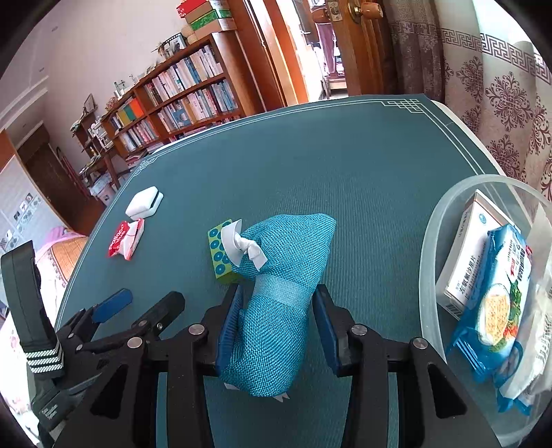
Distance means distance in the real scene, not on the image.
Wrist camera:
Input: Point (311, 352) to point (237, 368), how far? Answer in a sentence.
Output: Taking depth into account, point (311, 352) and point (237, 368) are 61 mm apart.
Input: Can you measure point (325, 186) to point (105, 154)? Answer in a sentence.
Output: Measured in 3D, the distance from point (325, 186) to point (105, 154) is 2394 mm.
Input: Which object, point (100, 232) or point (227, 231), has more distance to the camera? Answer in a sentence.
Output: Of the two, point (100, 232) and point (227, 231), the farther is point (100, 232).
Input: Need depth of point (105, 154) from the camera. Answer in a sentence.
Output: The camera is separated from point (105, 154) by 1552 mm.
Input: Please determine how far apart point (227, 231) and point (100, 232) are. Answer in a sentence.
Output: A straight line from point (227, 231) to point (100, 232) would be 434 mm long.
